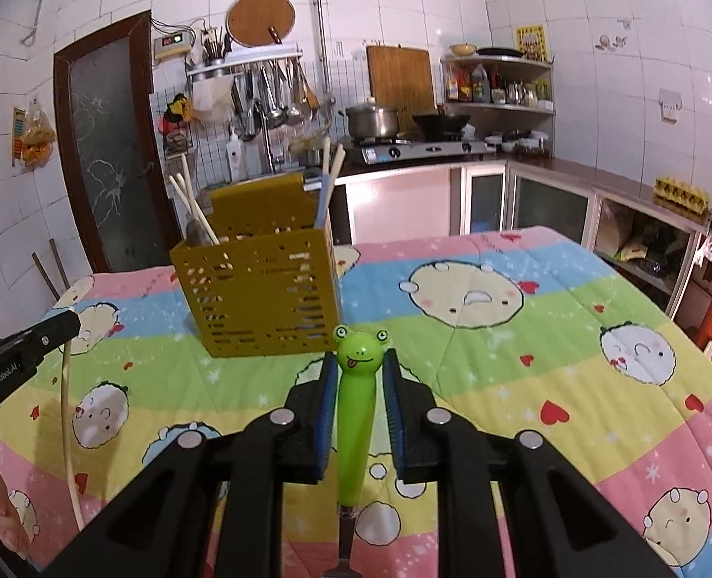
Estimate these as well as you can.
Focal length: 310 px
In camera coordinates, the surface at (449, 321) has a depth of 12.4 in.
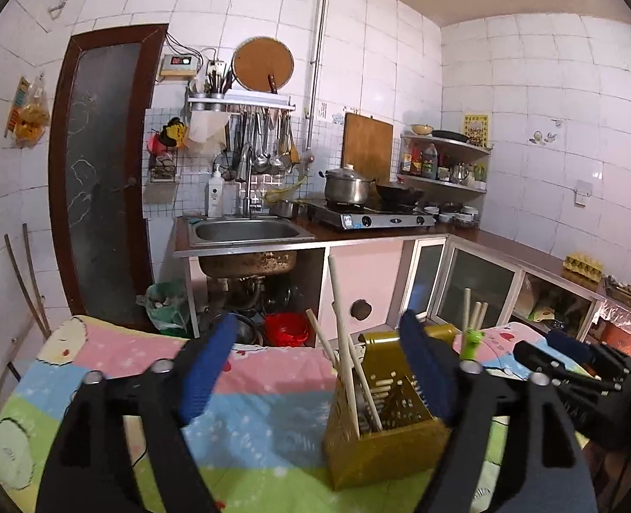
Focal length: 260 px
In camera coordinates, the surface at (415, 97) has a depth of 69.4 in.
